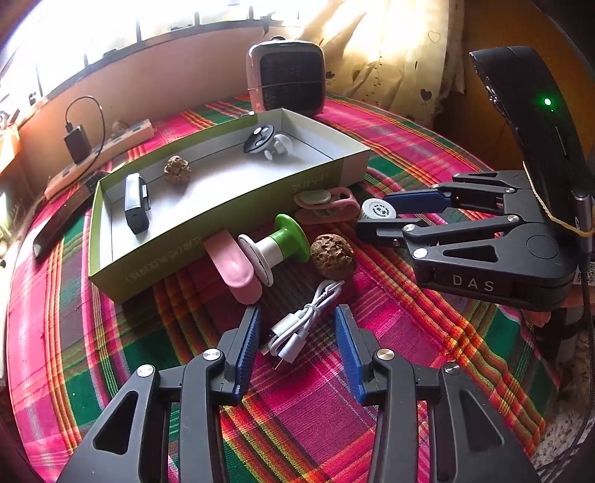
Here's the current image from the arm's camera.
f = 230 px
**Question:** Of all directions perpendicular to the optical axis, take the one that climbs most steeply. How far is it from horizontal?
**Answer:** 41°

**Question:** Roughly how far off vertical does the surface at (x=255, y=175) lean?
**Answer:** 89°

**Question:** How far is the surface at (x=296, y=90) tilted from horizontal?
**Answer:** 87°

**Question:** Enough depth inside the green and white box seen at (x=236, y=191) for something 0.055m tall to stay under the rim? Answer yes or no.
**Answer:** no

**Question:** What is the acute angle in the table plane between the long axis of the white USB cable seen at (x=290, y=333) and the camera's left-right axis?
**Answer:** 56°

